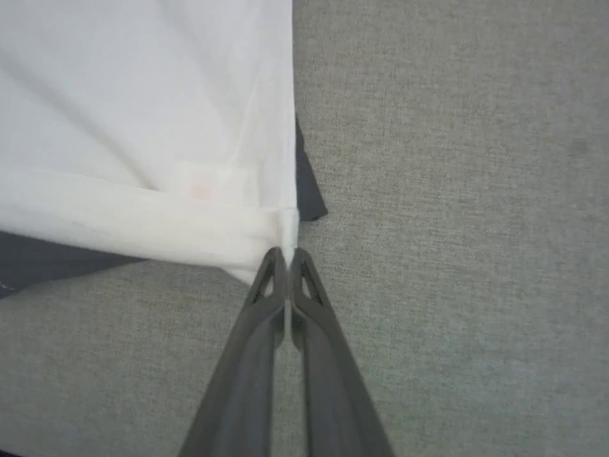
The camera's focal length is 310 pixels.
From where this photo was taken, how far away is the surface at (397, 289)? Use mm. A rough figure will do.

137 millimeters

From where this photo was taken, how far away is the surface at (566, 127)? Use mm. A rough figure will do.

143 millimeters

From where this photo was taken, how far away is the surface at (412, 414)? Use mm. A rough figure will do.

129 millimeters

